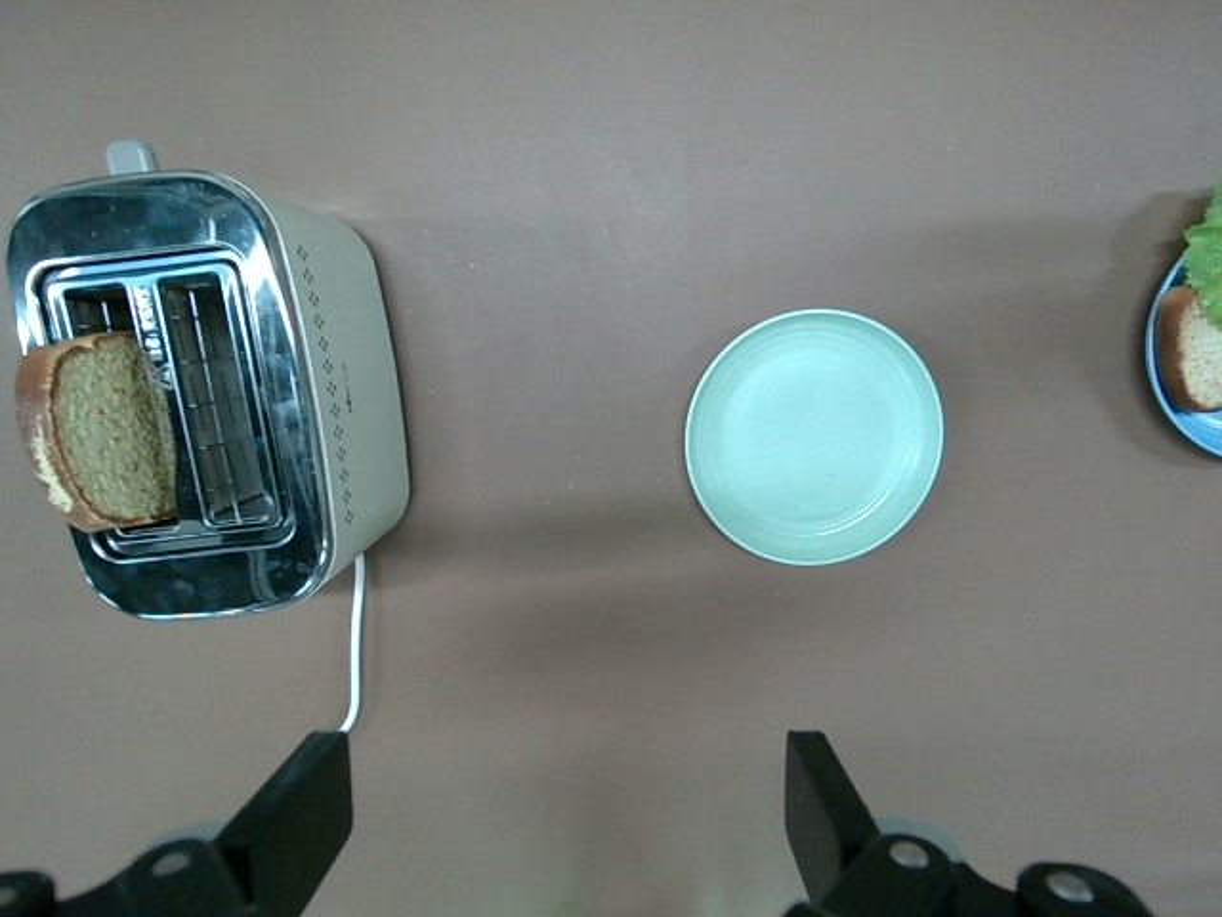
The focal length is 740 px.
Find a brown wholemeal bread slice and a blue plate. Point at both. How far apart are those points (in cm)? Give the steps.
Brown wholemeal bread slice: at (1186, 335), depth: about 53.5 cm
Blue plate: at (816, 411), depth: about 58.3 cm
Difference in the image plane: about 26.4 cm
Depth difference = 58.3 - 53.5 = 4.8 cm
Distance = sqrt(difference in the image plane^2 + depth difference^2) = sqrt(26.4^2 + 4.8^2) = 26.8 cm
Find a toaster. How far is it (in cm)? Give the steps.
Position in the image: (249, 295)
Opposite edges: (163, 171), (272, 606)
Apparent size = sqrt((272 - 163)^2 + (606 - 171)^2) = 448 px
Physical size: about 24.6 cm
Depth = focal length * physical size / apparent size = 740 * 24.6 / 448 = 40.6 cm
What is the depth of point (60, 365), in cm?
37.0
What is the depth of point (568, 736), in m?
0.639
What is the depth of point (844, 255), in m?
0.566
